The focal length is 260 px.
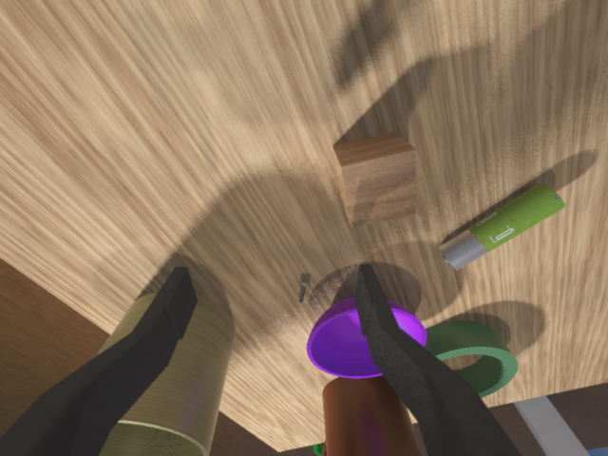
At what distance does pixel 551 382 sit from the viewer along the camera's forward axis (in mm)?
284

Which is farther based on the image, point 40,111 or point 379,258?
point 379,258

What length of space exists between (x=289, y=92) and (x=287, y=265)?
0.357 feet

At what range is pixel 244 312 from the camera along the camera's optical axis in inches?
8.30

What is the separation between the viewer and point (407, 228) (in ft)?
0.560

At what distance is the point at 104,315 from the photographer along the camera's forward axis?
0.686 ft

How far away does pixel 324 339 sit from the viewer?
214 mm

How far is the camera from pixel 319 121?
134 mm

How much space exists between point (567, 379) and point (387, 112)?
35.8cm

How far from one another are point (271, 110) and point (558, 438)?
108.20 inches

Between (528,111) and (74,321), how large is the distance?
2117 millimetres

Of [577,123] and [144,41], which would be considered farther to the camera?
[577,123]

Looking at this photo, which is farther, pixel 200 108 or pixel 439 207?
pixel 439 207

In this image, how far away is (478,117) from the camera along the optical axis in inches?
5.30

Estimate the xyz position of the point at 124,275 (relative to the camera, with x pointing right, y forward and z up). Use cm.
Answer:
(-12.7, 18.7, -3.4)

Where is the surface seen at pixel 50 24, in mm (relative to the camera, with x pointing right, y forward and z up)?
(-106, 110, 85)

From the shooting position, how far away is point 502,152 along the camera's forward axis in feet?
0.476

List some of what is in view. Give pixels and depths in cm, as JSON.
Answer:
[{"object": "mug", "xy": [177, 388], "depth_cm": 14.8}, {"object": "bowl", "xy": [348, 342], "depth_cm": 22.5}, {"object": "block", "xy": [377, 178], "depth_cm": 11.7}, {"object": "battery", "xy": [502, 225], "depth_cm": 15.3}, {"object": "bolt", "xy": [305, 282], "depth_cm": 18.6}]
